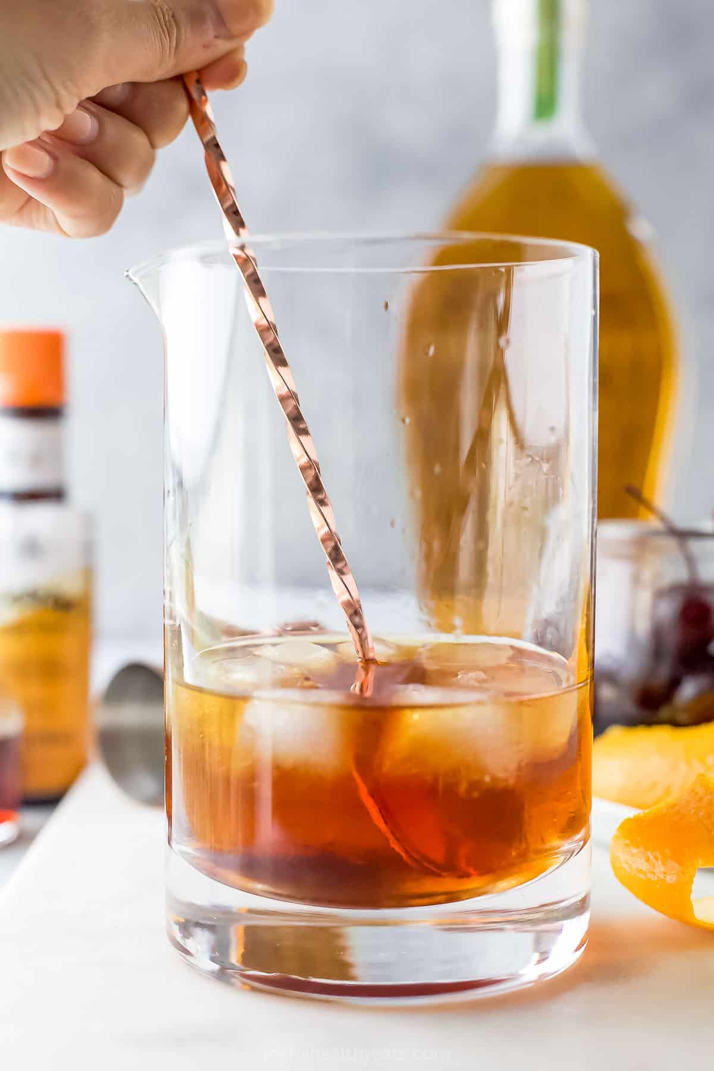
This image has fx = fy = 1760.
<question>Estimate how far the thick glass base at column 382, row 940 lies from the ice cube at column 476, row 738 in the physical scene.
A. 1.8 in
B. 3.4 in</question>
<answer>A</answer>
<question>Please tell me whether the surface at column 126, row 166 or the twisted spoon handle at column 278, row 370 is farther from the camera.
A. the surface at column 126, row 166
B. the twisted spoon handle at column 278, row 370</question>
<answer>A</answer>
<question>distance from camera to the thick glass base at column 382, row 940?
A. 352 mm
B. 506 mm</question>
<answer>A</answer>
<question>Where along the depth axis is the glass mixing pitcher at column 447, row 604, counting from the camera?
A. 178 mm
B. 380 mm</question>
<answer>B</answer>
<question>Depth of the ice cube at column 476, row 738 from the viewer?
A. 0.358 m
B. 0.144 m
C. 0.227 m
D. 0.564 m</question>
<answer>A</answer>
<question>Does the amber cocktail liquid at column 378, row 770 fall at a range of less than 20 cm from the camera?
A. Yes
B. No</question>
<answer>B</answer>
